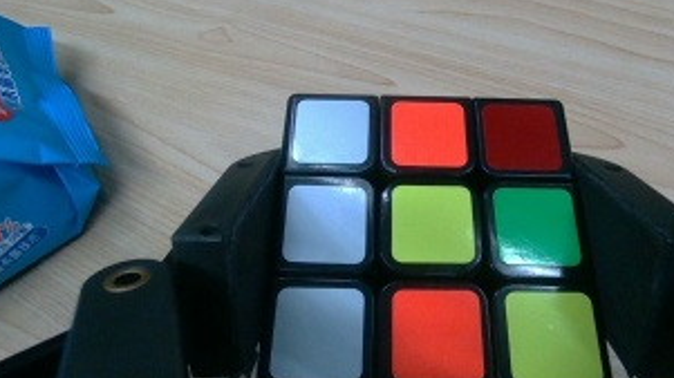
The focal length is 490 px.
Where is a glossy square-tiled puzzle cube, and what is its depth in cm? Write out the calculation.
Position in the image: (435, 298)
Edges: (279, 246), (588, 253)
Size in pixels = √((588 - 279)² + (253 - 246)²) = 309 px
Real size ≈ 5.7 cm
Distance from the camera = focal length · real size / size in pixels = 490 · 5.7 / 309 = 9.0 cm
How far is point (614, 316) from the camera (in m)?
0.08
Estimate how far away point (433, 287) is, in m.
0.09
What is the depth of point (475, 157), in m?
0.10
